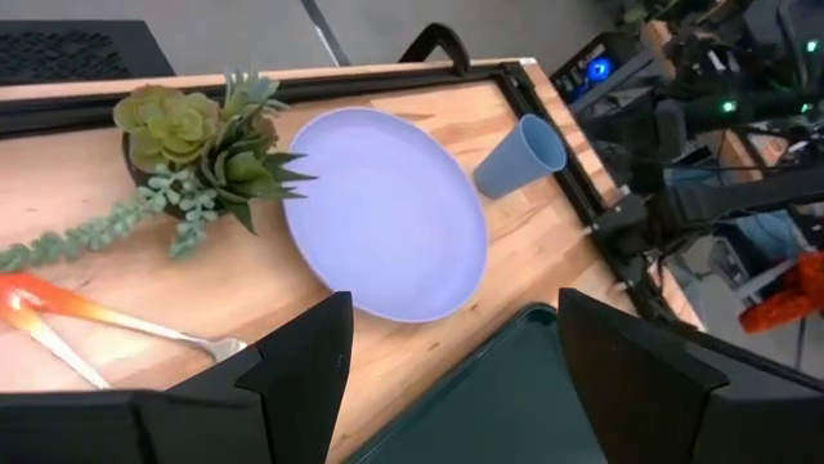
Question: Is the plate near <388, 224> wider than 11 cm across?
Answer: Yes

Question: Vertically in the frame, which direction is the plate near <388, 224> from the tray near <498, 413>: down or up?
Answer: Up

